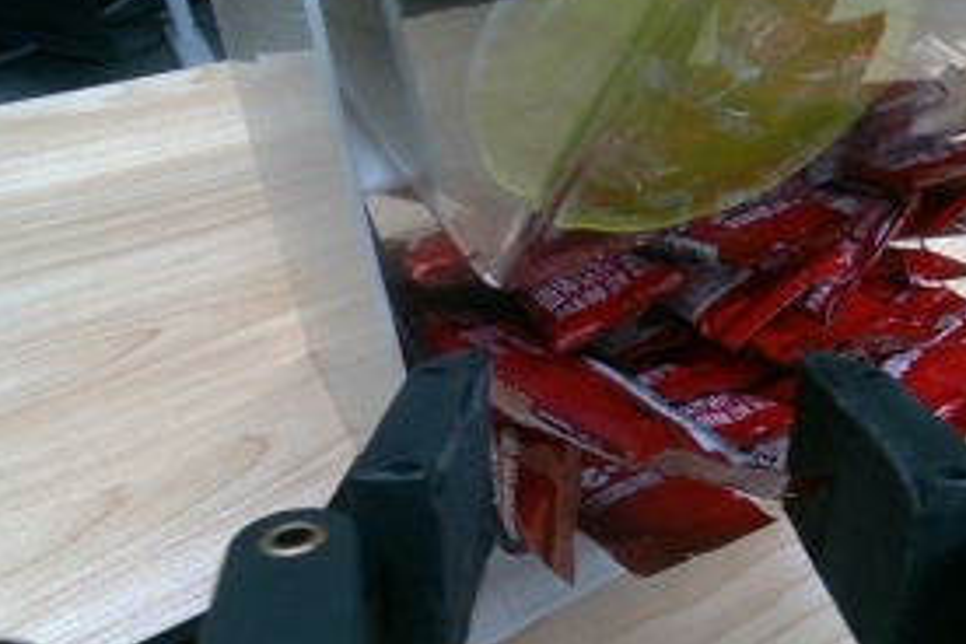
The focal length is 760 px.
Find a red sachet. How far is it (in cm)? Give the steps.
Pixel: (596, 299)
Edges: (538, 324), (660, 263)
Size in the image = √((660 − 538)² + (324 − 263)²) = 136 px
Physical size ≈ 2.3 cm
Depth = focal length × physical size ÷ size in the image = 760 × 2.3 ÷ 136 = 12.9 cm
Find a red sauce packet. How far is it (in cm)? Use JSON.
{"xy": [537, 463], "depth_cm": 12.9}
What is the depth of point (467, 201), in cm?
10.4
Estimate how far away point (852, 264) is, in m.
0.127
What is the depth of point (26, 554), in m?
0.210
